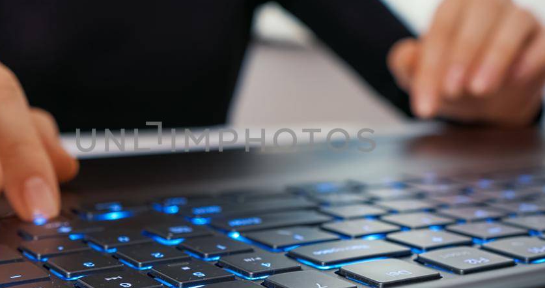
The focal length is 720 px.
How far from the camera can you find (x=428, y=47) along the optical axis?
70cm

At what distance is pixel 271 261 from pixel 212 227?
6 centimetres

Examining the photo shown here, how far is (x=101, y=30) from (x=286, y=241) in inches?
26.9

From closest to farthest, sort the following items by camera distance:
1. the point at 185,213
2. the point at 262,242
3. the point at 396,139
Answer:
the point at 262,242 < the point at 185,213 < the point at 396,139

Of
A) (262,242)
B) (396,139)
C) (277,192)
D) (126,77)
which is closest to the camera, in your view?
(262,242)

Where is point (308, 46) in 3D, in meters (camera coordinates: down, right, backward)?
(-0.22, 0.08, -1.60)

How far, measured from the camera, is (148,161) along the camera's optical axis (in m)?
0.48

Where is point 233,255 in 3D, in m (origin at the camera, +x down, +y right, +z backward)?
(0.04, -0.01, -0.23)

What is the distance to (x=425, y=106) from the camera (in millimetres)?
620

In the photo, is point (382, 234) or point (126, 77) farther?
point (126, 77)

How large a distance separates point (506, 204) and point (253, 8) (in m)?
0.78

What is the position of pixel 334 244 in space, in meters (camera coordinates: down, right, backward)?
(0.03, 0.02, -0.25)

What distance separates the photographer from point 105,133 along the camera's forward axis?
26.1 inches

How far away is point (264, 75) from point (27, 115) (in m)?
1.24

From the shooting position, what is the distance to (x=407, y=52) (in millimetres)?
752

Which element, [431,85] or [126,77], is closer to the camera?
[431,85]

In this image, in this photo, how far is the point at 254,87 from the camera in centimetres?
158

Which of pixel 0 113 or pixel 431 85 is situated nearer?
pixel 0 113

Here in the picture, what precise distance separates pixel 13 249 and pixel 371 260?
12cm

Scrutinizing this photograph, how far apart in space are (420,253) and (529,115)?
0.61m

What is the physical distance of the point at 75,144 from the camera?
60cm

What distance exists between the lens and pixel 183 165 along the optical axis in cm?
46

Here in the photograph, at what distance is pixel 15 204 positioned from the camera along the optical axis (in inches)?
11.9
